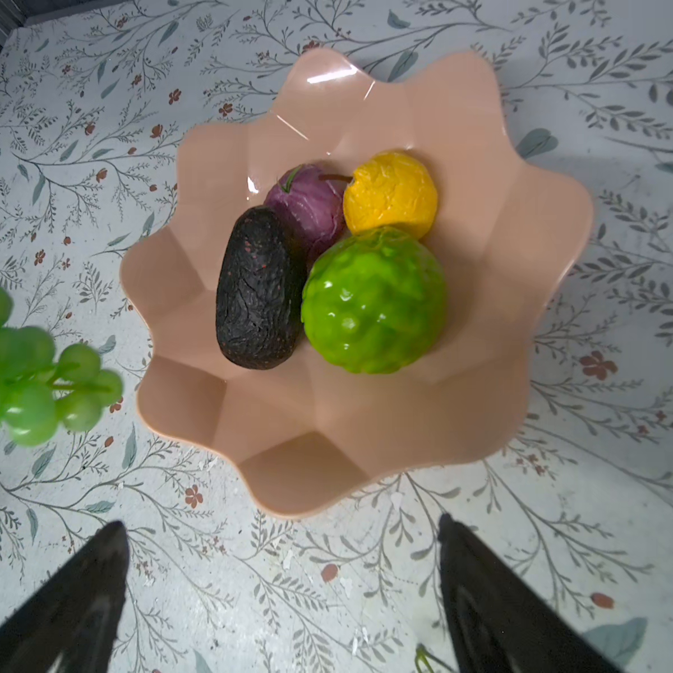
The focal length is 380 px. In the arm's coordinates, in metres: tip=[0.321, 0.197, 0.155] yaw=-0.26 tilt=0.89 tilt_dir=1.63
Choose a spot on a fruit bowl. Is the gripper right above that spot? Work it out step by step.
Fruit bowl: pixel (314, 428)
Where the gripper would land: (371, 506)
Gap right in the image ≈ -0.024 m
Gap up in the image ≈ 0.040 m
Image right, in the arm's axes = (cos(yaw), sin(yaw)) = (cos(-0.26), sin(-0.26)) = (0.966, -0.257)
Image up, in the arm's axes = (-sin(yaw), cos(yaw)) = (0.257, 0.966)
Move = gap right × image right + gap up × image up = -0.024 × (0.966, -0.257) + 0.040 × (0.257, 0.966) = (-0.013, 0.045) m
Goal = tip + move = (0.321, 0.197) + (-0.013, 0.045) = (0.308, 0.242) m
Distance to move = √((-0.013)² + 0.045²) = 0.047 m
Lined up (within 0.02 m)? 0.047 ≥ 0.02, so no
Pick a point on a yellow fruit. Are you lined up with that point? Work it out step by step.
Yellow fruit: pixel (389, 197)
Where the gripper would land: (371, 506)
Gap right in the image ≈ 0.033 m
Gap up in the image ≈ 0.143 m
Image right, in the arm's axes = (cos(yaw), sin(yaw)) = (cos(-0.26), sin(-0.26)) = (0.966, -0.257)
Image up, in the arm's axes = (-sin(yaw), cos(yaw)) = (0.257, 0.966)
Move = gap right × image right + gap up × image up = 0.033 × (0.966, -0.257) + 0.143 × (0.257, 0.966) = (0.069, 0.130) m
Goal = tip + move = (0.321, 0.197) + (0.069, 0.130) = (0.390, 0.327) m
Distance to move = √(0.069² + 0.130²) = 0.147 m
Lined up (within 0.02 m)? 0.147 ≥ 0.02, so no
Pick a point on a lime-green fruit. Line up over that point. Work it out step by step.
Lime-green fruit: pixel (374, 302)
Where the gripper would land: (371, 506)
Gap right in the image ≈ 0.022 m
Gap up in the image ≈ 0.081 m
Image right, in the arm's axes = (cos(yaw), sin(yaw)) = (cos(-0.26), sin(-0.26)) = (0.966, -0.257)
Image up, in the arm's axes = (-sin(yaw), cos(yaw)) = (0.257, 0.966)
Move = gap right × image right + gap up × image up = 0.022 × (0.966, -0.257) + 0.081 × (0.257, 0.966) = (0.042, 0.073) m
Goal = tip + move = (0.321, 0.197) + (0.042, 0.073) = (0.363, 0.270) m
Distance to move = √(0.042² + 0.073²) = 0.084 m
Lined up before moving (within 0.02 m)? 0.084 ≥ 0.02, so no
